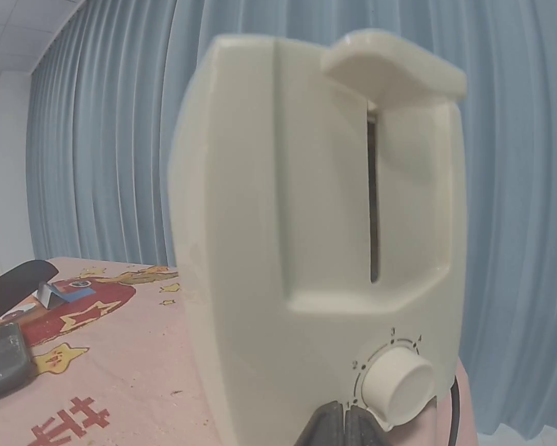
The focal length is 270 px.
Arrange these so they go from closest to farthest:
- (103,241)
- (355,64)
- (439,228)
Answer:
1. (355,64)
2. (439,228)
3. (103,241)

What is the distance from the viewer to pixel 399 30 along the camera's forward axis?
68.3 cm

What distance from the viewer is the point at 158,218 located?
1.273 metres

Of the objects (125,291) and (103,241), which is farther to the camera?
(103,241)

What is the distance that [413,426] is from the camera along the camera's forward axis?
0.095 metres

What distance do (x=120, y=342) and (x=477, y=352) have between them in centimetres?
99.9

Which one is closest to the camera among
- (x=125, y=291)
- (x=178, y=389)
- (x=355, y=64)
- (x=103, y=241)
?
(x=355, y=64)

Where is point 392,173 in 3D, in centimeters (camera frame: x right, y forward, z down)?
(4.1, 9.3, -2.0)

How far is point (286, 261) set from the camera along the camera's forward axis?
0.078 metres

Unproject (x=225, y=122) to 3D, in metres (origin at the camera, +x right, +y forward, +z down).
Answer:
(-0.015, 0.073, -0.027)

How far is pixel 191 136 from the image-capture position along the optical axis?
0.271ft

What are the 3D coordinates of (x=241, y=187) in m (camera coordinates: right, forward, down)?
(-0.010, 0.074, -0.010)

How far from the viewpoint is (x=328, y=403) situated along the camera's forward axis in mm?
77

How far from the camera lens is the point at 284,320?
0.246 feet

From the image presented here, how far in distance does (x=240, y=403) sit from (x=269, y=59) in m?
0.104

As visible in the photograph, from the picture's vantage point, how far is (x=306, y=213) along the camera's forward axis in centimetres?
8.0

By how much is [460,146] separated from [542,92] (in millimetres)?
839

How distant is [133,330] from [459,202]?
0.296 m

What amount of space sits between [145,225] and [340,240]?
1443 mm

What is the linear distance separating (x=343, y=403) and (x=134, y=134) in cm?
157.7

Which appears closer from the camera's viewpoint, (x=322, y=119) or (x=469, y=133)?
(x=322, y=119)

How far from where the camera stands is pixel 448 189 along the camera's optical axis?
0.329ft

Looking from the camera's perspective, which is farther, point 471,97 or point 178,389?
point 471,97
